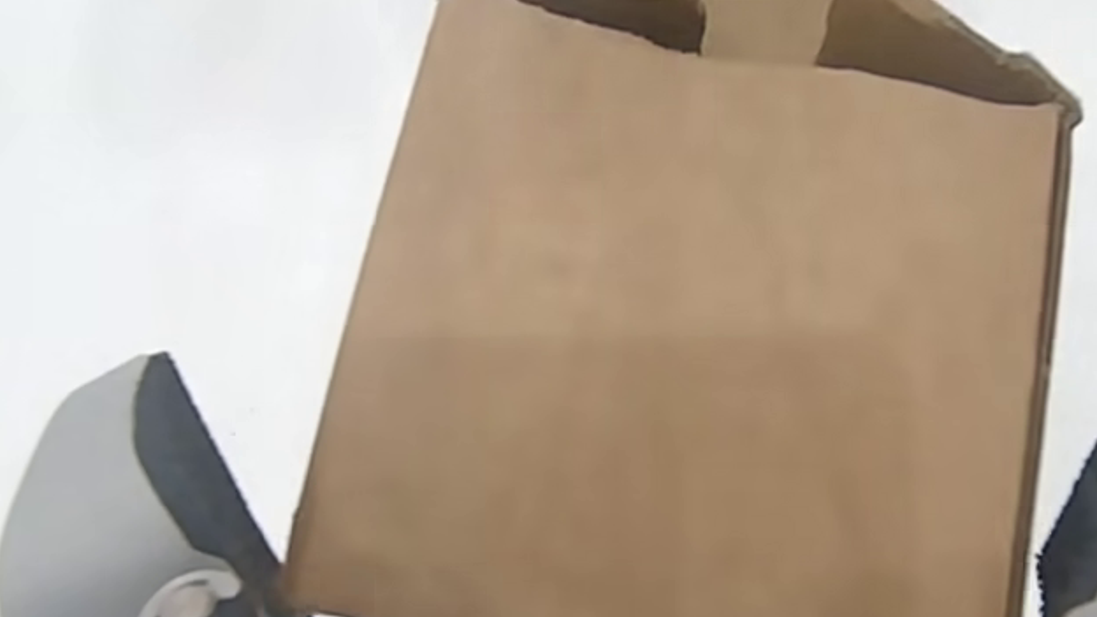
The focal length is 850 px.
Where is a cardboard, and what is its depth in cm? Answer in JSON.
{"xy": [693, 355], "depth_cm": 9.6}
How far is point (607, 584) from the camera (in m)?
0.10
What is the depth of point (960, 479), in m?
0.10
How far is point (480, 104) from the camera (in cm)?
10.5
